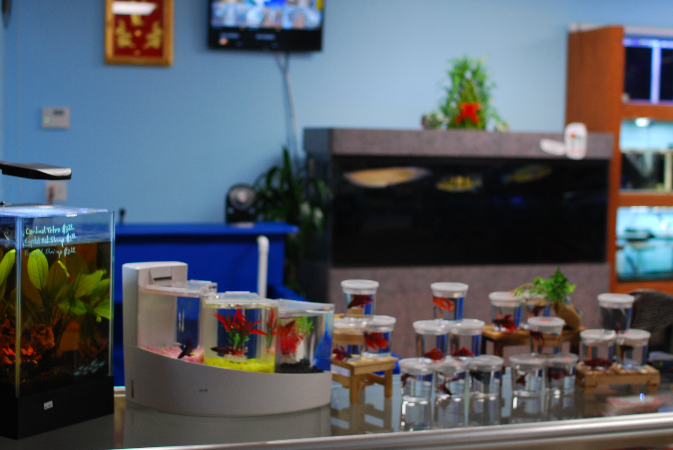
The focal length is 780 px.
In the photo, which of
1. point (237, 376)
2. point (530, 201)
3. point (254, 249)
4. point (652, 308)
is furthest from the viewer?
point (530, 201)

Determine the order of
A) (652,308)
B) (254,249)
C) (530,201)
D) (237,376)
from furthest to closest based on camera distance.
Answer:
(530,201) > (254,249) > (652,308) > (237,376)

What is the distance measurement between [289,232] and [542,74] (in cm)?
236

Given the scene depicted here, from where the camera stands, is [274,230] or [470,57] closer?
[274,230]

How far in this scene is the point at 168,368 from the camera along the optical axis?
4.41ft

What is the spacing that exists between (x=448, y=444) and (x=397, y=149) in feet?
10.9

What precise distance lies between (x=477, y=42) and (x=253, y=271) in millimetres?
2405

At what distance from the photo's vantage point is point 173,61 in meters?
4.76

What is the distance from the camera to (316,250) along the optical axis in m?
4.65

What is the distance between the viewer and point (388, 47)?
16.7 feet

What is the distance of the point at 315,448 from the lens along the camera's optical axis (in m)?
1.17

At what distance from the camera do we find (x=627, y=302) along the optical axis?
165cm

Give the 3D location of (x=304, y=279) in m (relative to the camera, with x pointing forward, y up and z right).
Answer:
(4.82, -0.33, -0.20)

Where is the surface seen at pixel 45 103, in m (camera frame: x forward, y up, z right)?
(4.58, 0.72, -1.72)

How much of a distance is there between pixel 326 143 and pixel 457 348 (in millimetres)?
2951

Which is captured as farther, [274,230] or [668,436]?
[274,230]

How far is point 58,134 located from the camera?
4608 mm

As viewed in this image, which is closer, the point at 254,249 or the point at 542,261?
the point at 254,249

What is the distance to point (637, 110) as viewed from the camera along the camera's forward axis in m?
5.02

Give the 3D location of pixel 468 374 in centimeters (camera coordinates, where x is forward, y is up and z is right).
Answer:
(151, -29, 25)

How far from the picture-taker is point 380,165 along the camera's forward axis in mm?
4444

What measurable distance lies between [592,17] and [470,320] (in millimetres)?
4431

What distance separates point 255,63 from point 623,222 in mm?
2621
